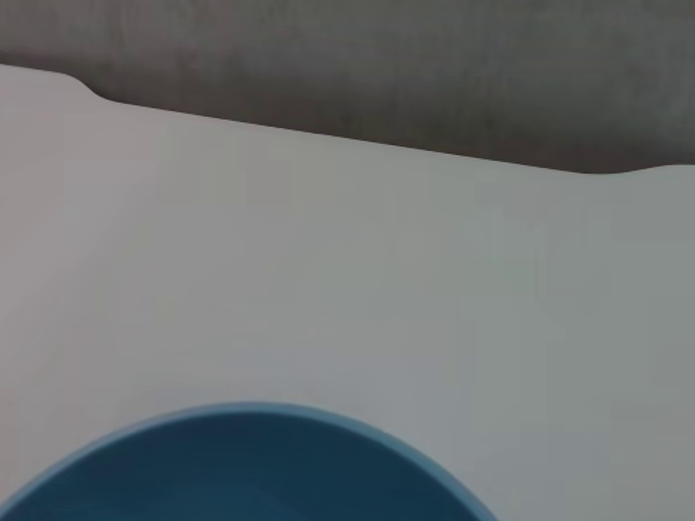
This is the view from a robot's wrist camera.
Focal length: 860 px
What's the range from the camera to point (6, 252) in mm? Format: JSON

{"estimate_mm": 471}

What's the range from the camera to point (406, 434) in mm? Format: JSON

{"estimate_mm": 361}

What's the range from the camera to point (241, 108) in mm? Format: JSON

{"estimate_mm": 597}

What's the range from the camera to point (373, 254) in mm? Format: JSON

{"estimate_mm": 457}

